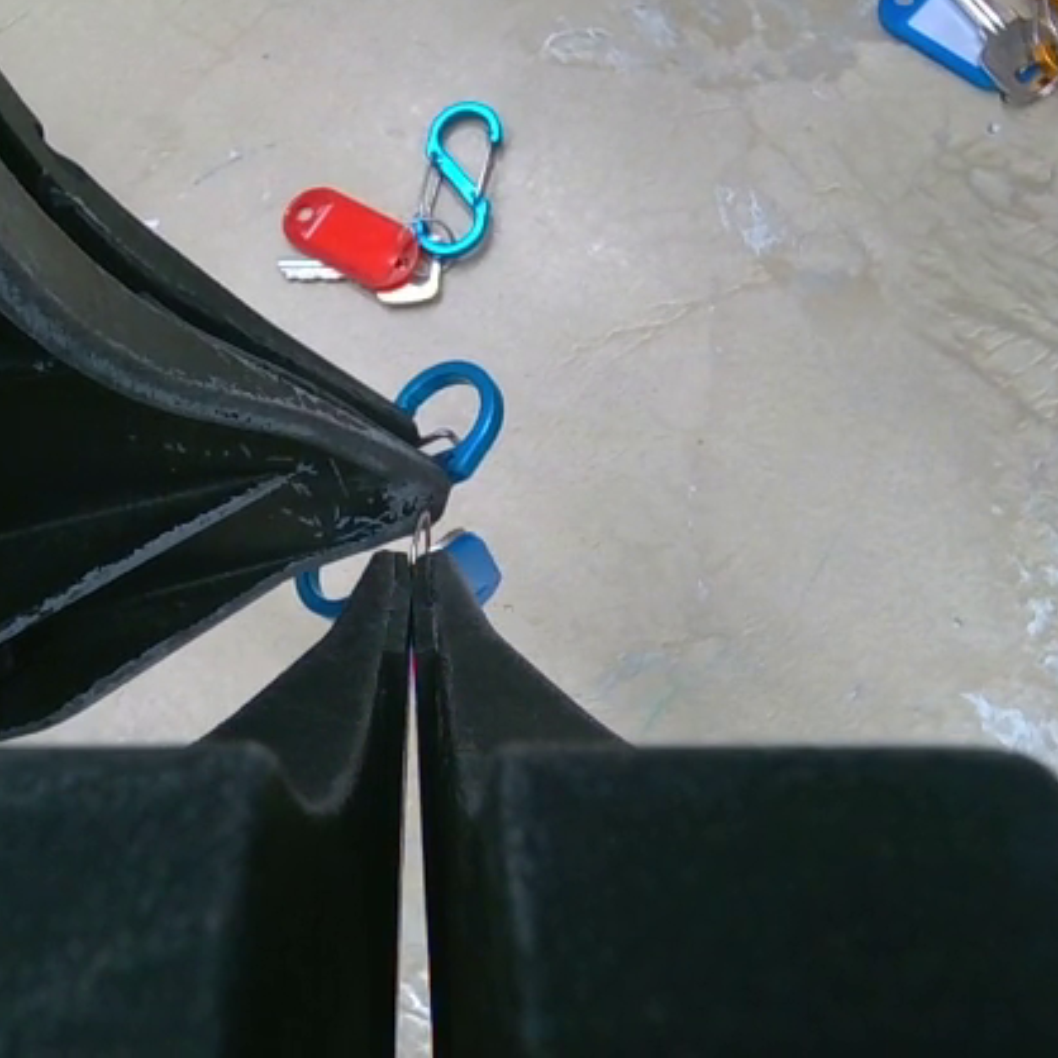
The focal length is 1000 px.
With the gripper opened to 0.8 cm, will the red-tagged key fit between the fingers? Yes or no? Answer: no
Let me know the depth of the blue clip @ <444, 170>. I need it in centimetres. Roughly is fine. Answer: about 31 cm
Let me check the distance from the red-tagged key @ <332, 229> to the blue clip @ <444, 170>. I need it in centimetres. Roughly is fine. Answer: about 4 cm
